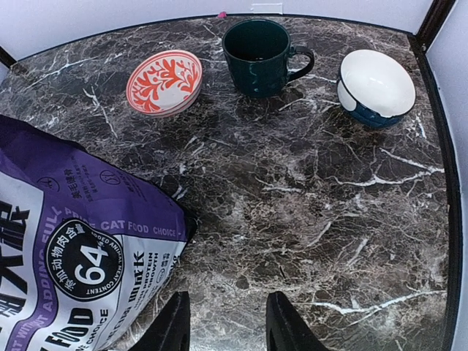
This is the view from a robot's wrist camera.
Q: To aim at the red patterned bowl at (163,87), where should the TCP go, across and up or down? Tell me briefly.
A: About 0.102 m left and 0.054 m up.
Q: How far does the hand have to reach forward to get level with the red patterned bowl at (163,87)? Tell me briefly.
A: 0.332 m or so.
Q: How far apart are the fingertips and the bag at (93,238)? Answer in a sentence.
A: I'd put it at 0.104 m.
